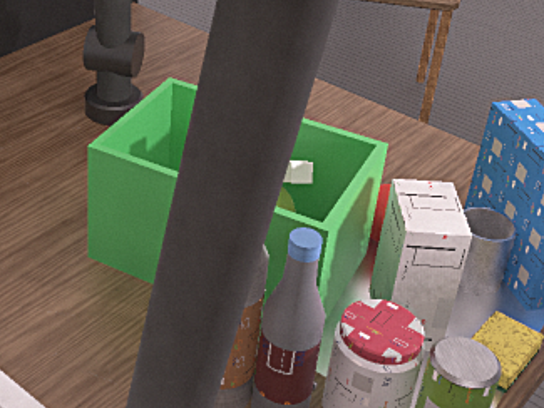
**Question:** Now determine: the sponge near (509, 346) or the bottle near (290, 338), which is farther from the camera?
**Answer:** The sponge sits farther back.

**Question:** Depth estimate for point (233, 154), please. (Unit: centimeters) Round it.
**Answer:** 46 centimetres.

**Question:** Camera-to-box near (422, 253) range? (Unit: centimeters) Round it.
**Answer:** Close to 103 centimetres.

